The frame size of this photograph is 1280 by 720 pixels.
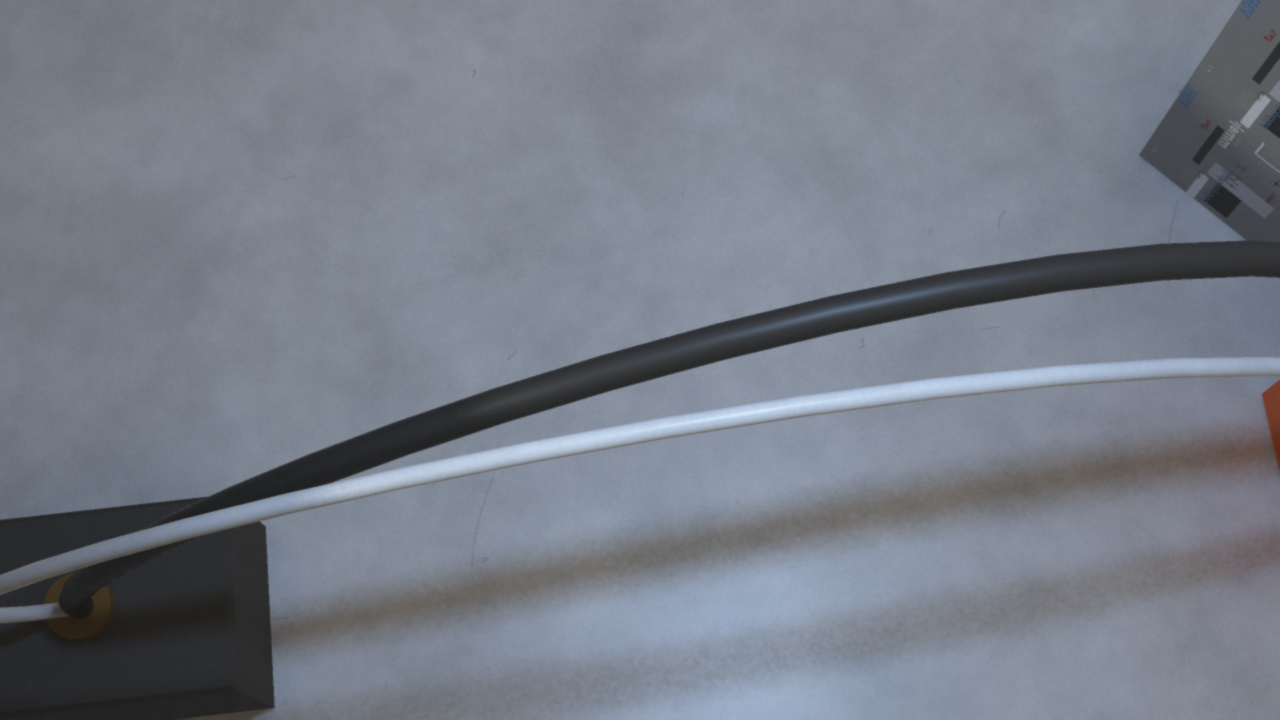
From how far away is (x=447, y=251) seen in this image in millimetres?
705

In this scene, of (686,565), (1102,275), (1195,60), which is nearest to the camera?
(1102,275)

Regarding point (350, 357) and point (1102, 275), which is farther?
point (350, 357)

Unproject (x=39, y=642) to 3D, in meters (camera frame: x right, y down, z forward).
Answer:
(-0.210, 0.099, 0.596)

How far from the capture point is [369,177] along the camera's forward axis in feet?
2.34

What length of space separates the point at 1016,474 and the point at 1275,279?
0.452 ft

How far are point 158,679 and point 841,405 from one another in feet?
1.00

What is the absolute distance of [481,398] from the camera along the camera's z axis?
43.8 cm

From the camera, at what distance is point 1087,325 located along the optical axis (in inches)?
27.27

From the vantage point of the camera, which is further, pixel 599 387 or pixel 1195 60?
pixel 1195 60

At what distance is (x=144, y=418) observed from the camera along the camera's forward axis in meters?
0.69

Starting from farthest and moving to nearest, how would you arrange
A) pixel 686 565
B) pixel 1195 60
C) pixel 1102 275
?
pixel 1195 60, pixel 686 565, pixel 1102 275

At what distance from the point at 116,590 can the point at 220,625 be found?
0.130ft

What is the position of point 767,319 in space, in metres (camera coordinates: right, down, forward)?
(0.032, -0.010, 0.424)

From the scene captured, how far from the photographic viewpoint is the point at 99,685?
1.940ft

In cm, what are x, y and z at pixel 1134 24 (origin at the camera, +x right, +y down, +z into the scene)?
(21.2, -14.4, 73.2)

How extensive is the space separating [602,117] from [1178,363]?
0.35 meters

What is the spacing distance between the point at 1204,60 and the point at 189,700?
0.43 meters

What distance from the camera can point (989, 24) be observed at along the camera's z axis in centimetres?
73.3

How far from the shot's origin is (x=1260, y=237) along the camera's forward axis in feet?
2.27

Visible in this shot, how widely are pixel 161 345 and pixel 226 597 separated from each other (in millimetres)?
139

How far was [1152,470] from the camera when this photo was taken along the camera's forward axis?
67.5 centimetres
